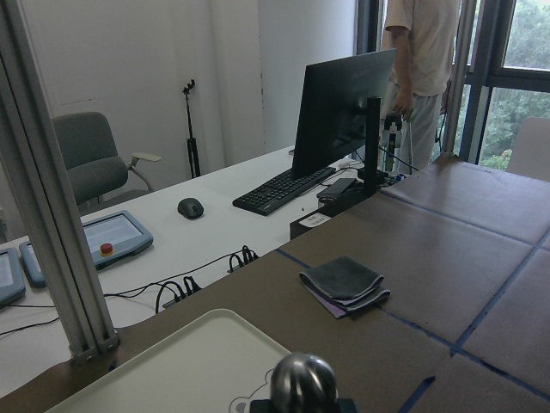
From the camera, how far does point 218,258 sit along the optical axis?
968 mm

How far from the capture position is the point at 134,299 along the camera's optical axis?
84.5cm

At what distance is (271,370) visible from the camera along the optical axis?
0.56 m

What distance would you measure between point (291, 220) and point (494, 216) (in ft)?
1.64

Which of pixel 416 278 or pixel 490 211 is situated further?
pixel 490 211

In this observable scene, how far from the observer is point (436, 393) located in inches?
20.31

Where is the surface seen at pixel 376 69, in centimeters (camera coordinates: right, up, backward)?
(30.6, 42.1, -120.6)

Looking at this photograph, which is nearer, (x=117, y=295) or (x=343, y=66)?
(x=117, y=295)

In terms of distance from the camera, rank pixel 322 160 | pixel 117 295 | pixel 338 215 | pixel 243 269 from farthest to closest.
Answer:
pixel 322 160 > pixel 338 215 > pixel 117 295 > pixel 243 269

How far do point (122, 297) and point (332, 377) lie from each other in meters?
0.79

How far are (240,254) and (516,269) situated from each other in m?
0.58

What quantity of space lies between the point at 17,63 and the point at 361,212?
2.362ft

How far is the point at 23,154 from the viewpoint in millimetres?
442

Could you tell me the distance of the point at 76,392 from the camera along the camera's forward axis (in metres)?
0.54

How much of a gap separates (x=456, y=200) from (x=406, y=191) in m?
0.12

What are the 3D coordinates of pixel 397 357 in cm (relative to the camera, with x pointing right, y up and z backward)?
(17.4, -21.2, -57.0)

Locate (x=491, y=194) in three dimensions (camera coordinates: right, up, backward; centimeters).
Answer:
(52.9, 3.4, -98.0)

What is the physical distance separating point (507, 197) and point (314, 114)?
0.51 m

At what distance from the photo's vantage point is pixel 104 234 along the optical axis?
3.460 ft

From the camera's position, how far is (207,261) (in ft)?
3.16

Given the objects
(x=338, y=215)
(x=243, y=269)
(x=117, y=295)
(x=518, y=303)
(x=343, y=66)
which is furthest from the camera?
(x=343, y=66)

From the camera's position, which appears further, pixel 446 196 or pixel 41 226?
pixel 446 196

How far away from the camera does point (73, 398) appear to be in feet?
1.75
